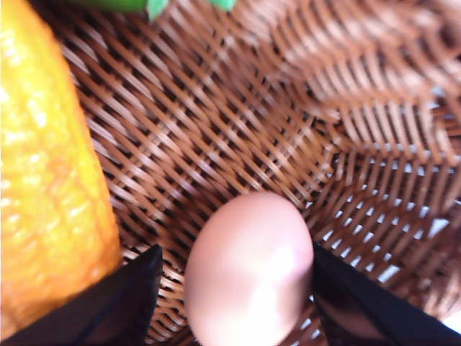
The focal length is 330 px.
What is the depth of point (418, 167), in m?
0.120
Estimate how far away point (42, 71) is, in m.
0.087
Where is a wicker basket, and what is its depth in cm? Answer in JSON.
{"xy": [319, 102], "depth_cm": 12.6}
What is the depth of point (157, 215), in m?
0.133
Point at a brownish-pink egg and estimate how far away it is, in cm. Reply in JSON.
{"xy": [247, 288], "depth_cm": 9.7}
